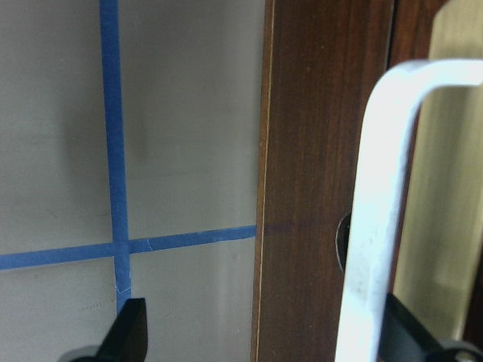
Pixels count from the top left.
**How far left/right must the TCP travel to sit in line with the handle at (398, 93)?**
Something like 3.6 cm right.

